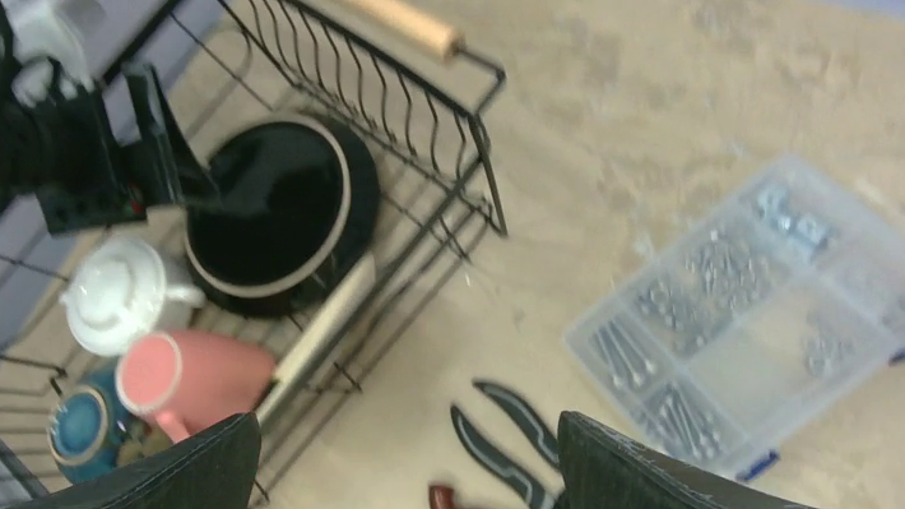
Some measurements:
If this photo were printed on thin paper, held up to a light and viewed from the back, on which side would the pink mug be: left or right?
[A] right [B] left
[A]
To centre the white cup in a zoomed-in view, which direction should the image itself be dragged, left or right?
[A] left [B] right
[B]
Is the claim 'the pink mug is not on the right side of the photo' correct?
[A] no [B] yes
[B]
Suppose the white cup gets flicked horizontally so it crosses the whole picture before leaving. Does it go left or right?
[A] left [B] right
[B]
